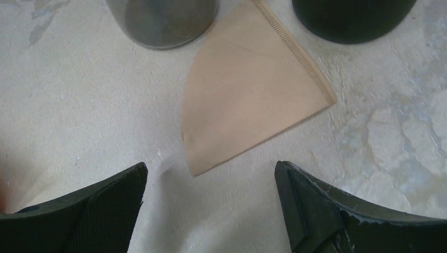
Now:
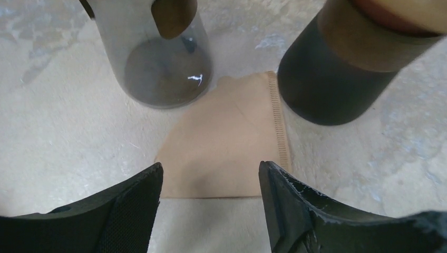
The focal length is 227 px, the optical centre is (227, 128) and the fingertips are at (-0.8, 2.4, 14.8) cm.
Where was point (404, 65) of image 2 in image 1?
out of view
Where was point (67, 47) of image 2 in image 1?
[66, 2]
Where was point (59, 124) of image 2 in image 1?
[68, 78]
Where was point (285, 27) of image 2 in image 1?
out of view
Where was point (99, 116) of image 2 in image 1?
[106, 66]
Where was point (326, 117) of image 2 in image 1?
[353, 34]
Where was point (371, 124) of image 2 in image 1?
[412, 35]
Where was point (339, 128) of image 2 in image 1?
[370, 46]
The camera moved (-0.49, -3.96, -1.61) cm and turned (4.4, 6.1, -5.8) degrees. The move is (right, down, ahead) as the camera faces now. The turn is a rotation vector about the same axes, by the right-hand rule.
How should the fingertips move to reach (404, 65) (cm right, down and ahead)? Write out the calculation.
In image 1: out of view, so can't triangulate
Estimated depth ≈ 13.5 cm
Right of the camera ≈ 10.7 cm
Down from the camera ≈ -3.8 cm
Offset = (right, down, depth) - fingertips = (10.7, -3.8, 13.5) - (-0.8, 2.4, 14.8) = (11.5, -6.2, -1.3) cm
Is that point where the fingertips would close? no
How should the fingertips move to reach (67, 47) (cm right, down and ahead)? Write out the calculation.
In image 1: (66, 2)
Lens distortion: small
Without the rotation = (66, 2) rotated by (-4.4, -6.1, 5.8) degrees = (49, -2)
Disparity in y = -2 - 47 = -49 px
Pixels from centre = -2 - 128 = -130 px
Depth = (focal length × move down - pixels from centre × move ahead) / disparity = (227 × (-3.96) - (-130) × (-1.61)) / (-49) = (-898.92 - 209.3) / (-49) = -1108.22 / (-49) = 22.6 cm
Right of the camera ≈ -16.1 cm
Down from the camera ≈ -8.2 cm
Offset = (right, down, depth) - fingertips = (-16.1, -8.2, 22.6) - (-0.8, 2.4, 14.8) = (-15.3, -10.6, 7.8) cm
Is that point where the fingertips would close? no
